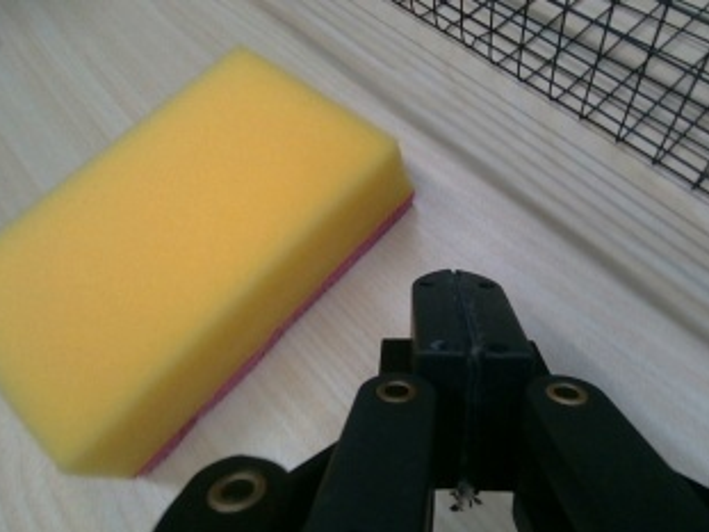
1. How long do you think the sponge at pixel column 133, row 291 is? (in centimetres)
10.7 centimetres
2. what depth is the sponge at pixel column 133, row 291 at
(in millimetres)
119 millimetres
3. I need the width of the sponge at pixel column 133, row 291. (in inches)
2.8 inches
